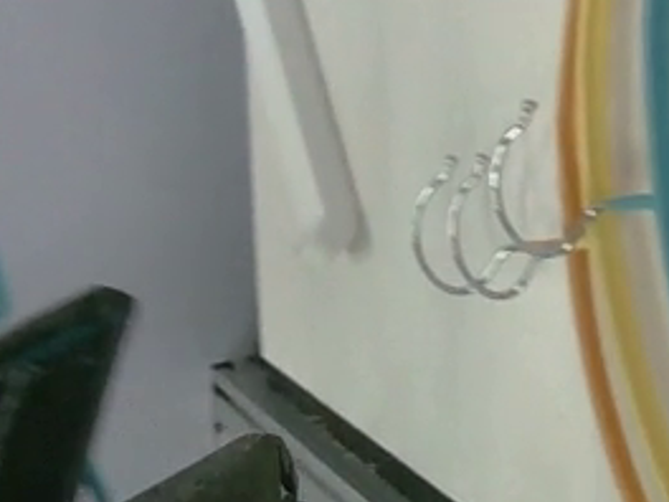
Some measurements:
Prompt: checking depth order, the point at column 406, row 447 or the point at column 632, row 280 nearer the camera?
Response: The point at column 632, row 280

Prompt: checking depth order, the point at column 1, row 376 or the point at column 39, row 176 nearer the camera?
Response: The point at column 1, row 376

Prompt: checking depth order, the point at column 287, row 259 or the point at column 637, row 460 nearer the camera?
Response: The point at column 637, row 460

